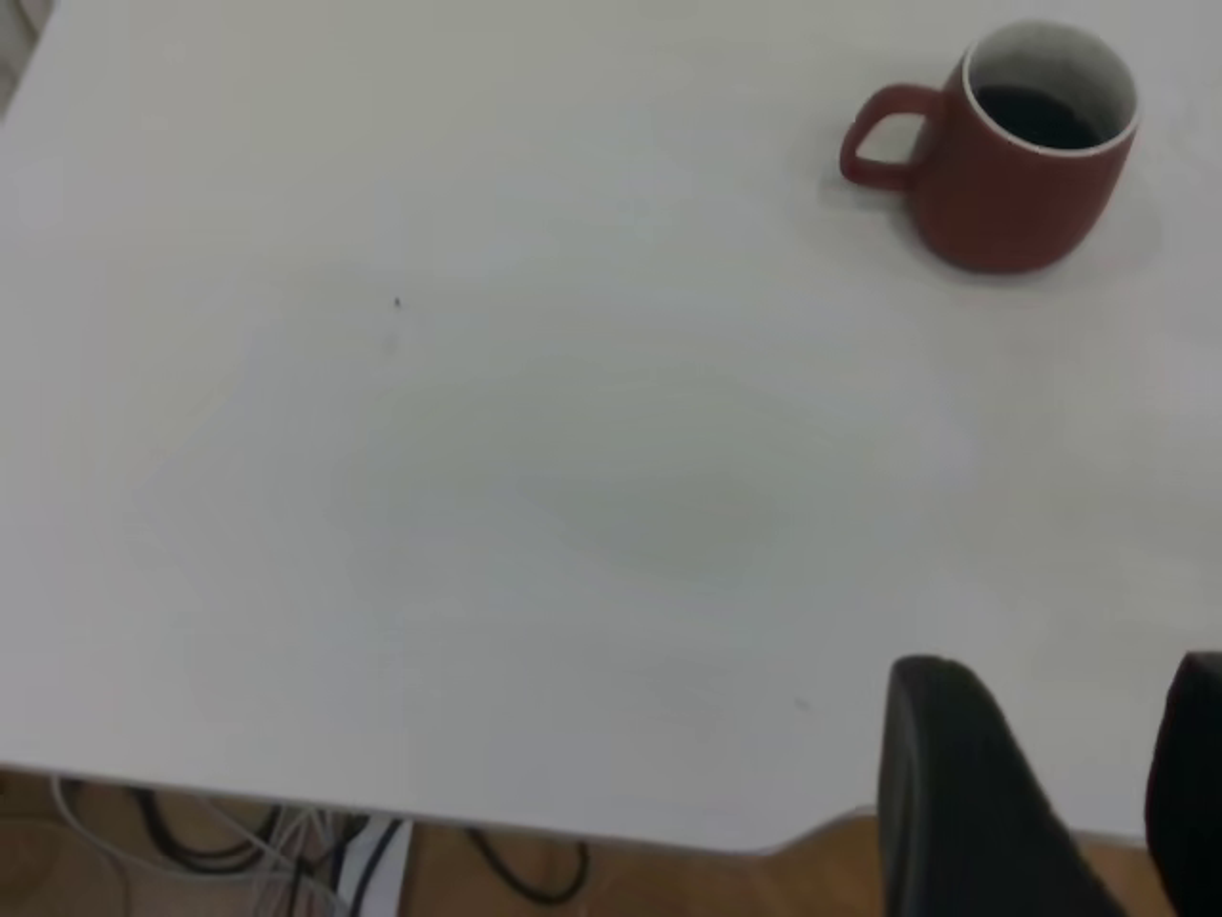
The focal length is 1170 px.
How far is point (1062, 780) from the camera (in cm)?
45.7
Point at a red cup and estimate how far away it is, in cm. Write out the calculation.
Position in the image: (1003, 201)
Edge pixels: (945, 86), (1099, 214)
Size in pixels = √((1099 − 945)² + (214 − 86)²) = 200 px
Real size ≈ 9.2 cm
Depth = focal length × real size ÷ size in pixels = 1170 × 9.2 ÷ 200 = 53.8 cm
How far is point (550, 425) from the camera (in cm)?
52.3
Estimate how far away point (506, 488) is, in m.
0.508
